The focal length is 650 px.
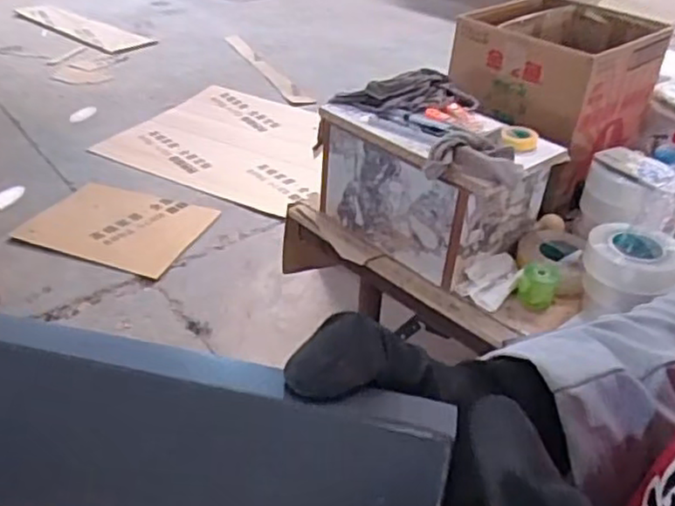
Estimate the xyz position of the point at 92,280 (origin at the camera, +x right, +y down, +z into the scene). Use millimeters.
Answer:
(-774, 87, 2012)

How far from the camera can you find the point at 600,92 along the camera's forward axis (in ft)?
4.21

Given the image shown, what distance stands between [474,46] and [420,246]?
477 millimetres

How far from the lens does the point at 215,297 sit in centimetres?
200.4

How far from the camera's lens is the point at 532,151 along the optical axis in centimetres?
115.4

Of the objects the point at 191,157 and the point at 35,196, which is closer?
the point at 35,196

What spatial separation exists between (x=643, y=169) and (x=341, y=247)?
0.56 m

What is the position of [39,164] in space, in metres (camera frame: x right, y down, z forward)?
(-1.221, -0.363, 2.587)

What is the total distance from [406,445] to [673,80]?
61.50 inches

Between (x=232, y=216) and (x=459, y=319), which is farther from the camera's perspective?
(x=232, y=216)

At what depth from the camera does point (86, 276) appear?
2023mm

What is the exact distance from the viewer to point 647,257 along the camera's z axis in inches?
43.02

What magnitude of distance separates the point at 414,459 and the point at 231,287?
6.189 feet

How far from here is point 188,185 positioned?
2.59m

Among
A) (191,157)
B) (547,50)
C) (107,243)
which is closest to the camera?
(547,50)

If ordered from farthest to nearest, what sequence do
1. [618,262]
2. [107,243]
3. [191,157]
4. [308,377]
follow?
[191,157], [107,243], [618,262], [308,377]

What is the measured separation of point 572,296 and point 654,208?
196 mm

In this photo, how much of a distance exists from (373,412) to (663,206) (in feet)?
3.48

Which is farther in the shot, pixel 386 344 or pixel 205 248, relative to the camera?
pixel 205 248

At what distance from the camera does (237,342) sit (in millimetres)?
1853

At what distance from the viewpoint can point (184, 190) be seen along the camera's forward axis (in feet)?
8.33

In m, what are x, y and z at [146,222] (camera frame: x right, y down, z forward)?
(-0.691, -0.112, 2.310)

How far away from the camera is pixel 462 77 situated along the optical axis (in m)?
1.42
